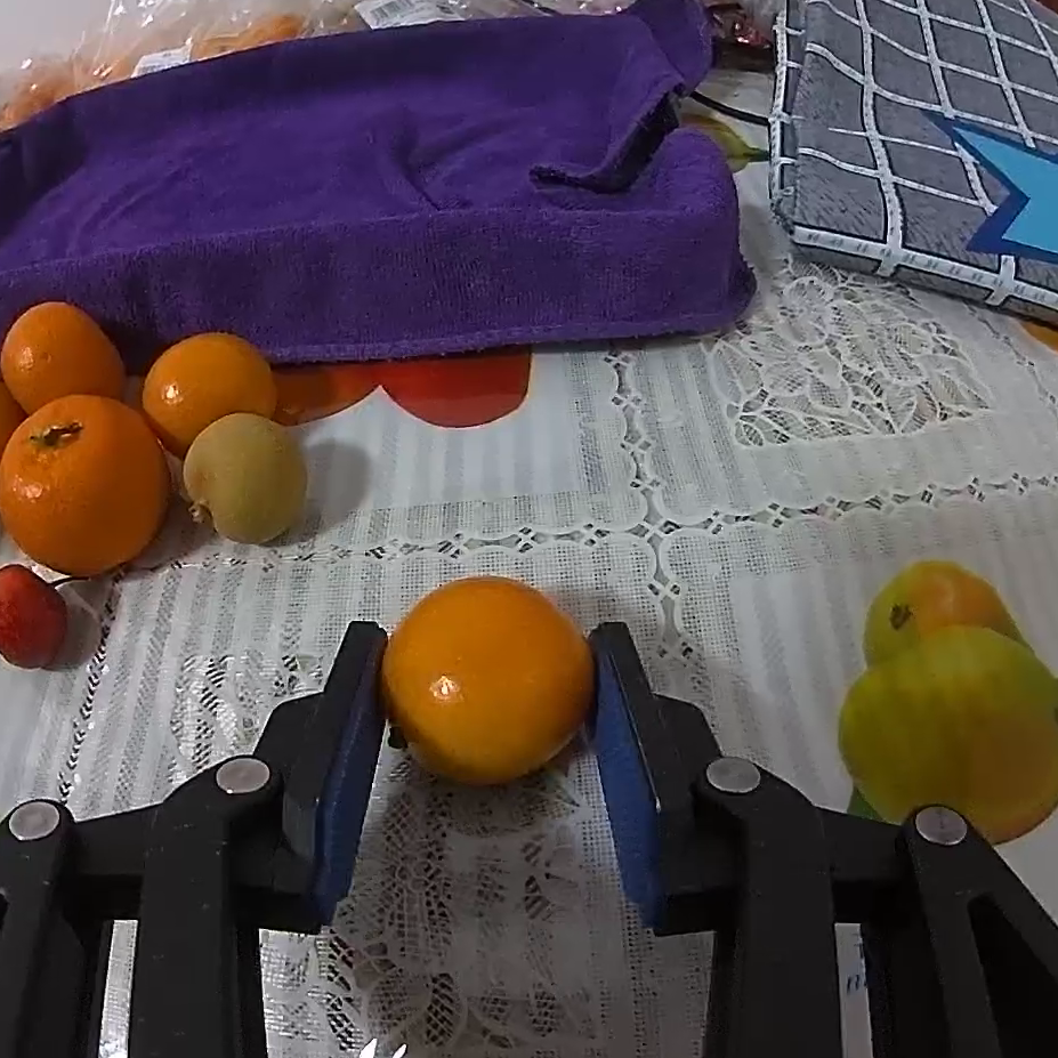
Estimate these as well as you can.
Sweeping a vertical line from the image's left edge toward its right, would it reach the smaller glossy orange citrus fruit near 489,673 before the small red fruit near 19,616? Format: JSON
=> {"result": "no"}
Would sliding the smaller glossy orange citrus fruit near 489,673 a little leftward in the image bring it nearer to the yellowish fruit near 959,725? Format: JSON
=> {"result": "no"}
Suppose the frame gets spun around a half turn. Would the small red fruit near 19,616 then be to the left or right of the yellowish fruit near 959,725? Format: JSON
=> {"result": "right"}
